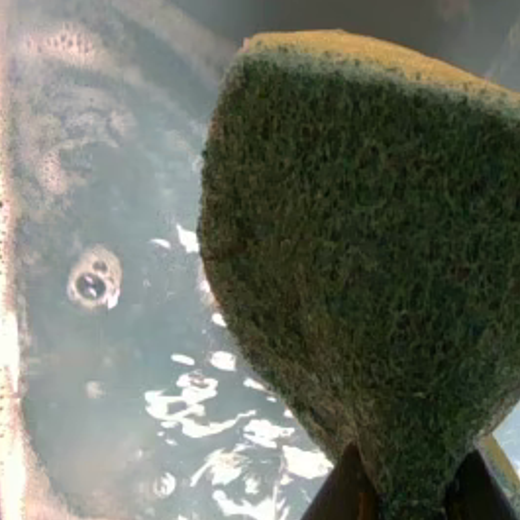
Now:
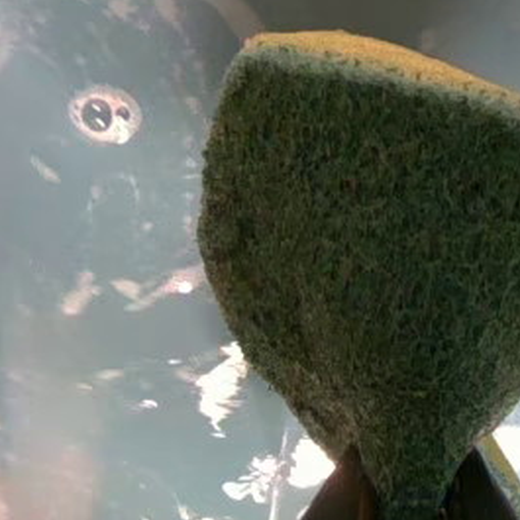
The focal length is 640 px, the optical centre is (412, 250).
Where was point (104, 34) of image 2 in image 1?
[154, 51]
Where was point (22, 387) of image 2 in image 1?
[67, 392]
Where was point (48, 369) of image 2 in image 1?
[92, 375]
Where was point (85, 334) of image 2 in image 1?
[128, 341]
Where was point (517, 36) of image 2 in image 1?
out of view
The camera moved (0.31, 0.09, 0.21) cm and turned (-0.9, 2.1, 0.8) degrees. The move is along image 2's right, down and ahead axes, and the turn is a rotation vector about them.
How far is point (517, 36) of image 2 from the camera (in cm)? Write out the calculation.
In image 1: out of view, so can't triangulate
Depth by eye ≈ 14.4 cm
